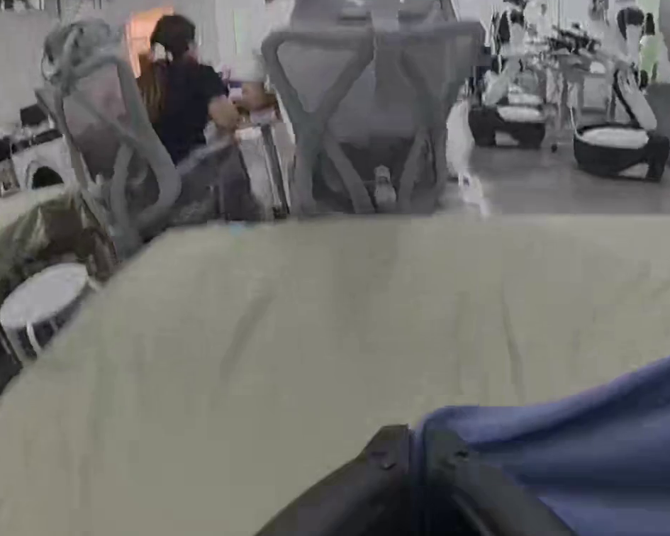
How far does point x=159, y=213 lie from the point of view of this shot? (Unit: millimetres)
1303
I want to know how far point x=364, y=147 is from the camera. (Unit: millimetres)
1009
Hey, which is nearer the camera, point x=378, y=376 or point x=299, y=215?
point x=378, y=376
what depth is point x=96, y=346 at
(Unit: millimetres)
669
how far away is point x=285, y=446 from the camera in this shot
(Unit: millimetres)
441
What's the distance to point x=515, y=45 from the camera position? (Unit: millimetres)
2778
If you stretched a string from point x=96, y=346 straight to point x=364, y=147, how long would it be? (Unit: millimetres)
766
Give me the direct distance from point x=378, y=376 to point x=299, y=215. (Unit: millimetres)
743
